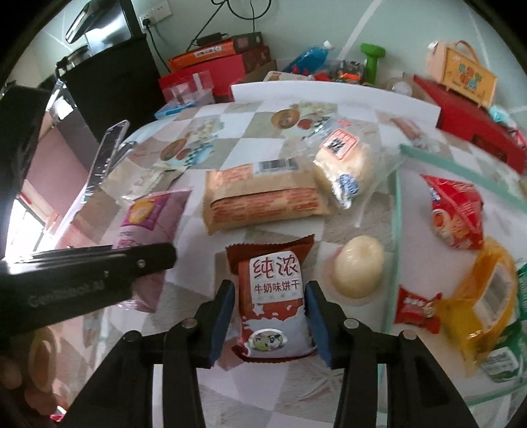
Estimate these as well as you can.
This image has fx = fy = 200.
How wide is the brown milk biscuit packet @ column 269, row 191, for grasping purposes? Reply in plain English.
I'd say 1.9 in.
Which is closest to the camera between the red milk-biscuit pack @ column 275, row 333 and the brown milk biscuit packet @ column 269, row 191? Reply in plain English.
It's the red milk-biscuit pack.
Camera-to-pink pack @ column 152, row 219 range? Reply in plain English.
Somewhere near 5.0 in.
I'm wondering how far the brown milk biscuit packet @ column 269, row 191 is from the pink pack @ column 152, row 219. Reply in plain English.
Best guess: 3.5 in.
